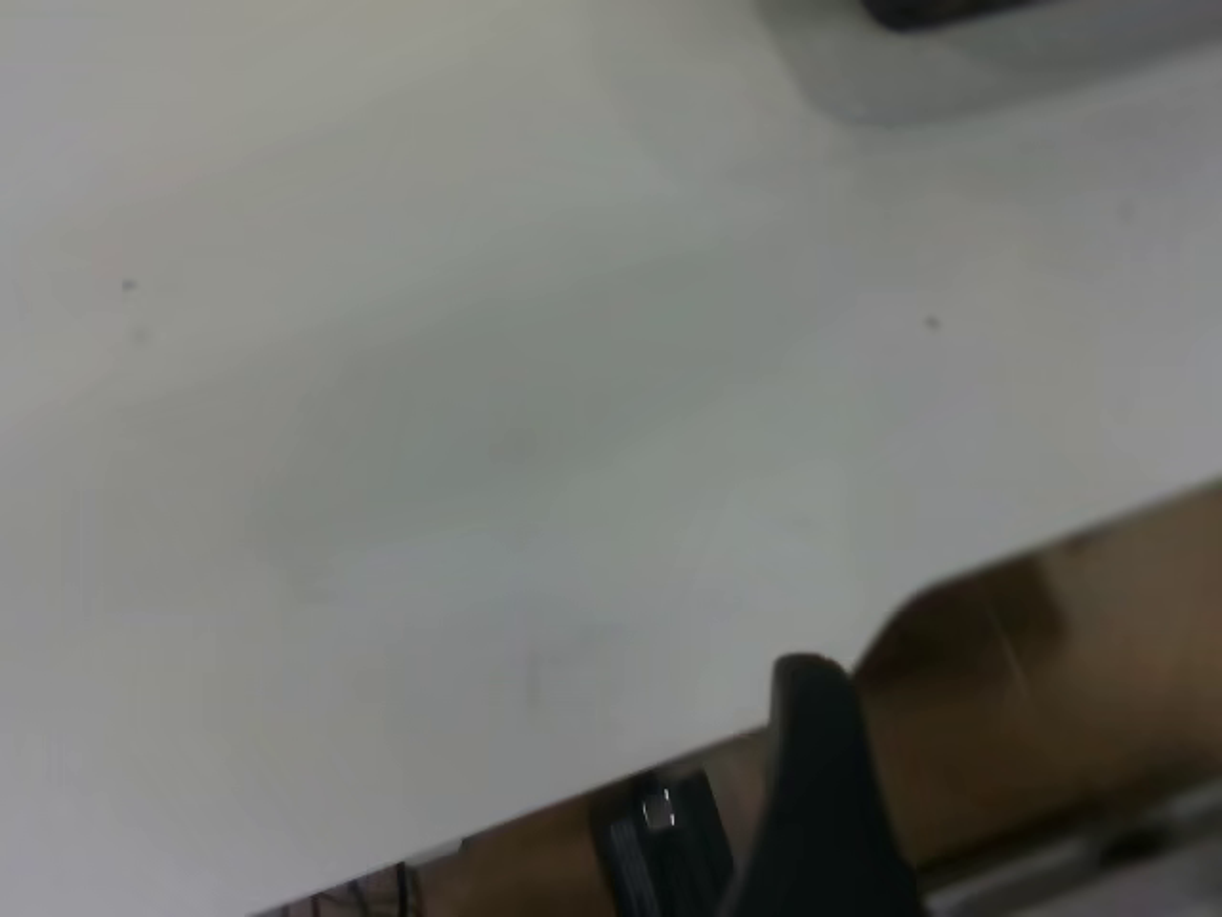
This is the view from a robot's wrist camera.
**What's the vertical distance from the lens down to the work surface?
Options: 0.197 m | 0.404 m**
0.404 m

